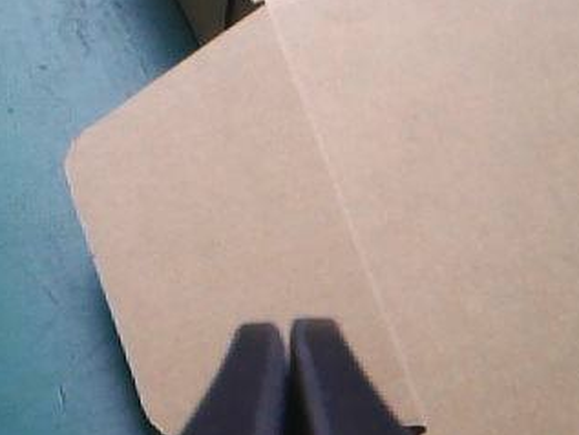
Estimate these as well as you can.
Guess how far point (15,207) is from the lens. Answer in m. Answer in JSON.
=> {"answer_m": 0.417}
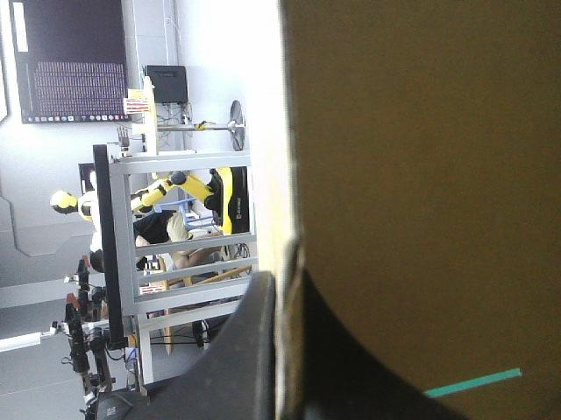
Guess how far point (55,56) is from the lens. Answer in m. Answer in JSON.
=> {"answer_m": 3.095}
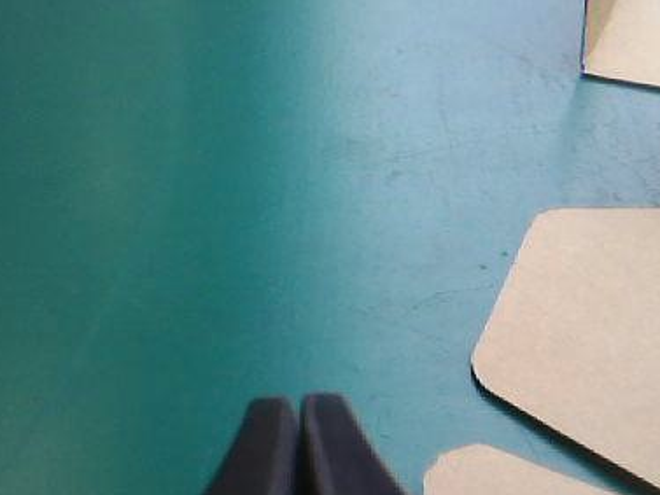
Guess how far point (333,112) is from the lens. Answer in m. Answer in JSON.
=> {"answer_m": 0.501}
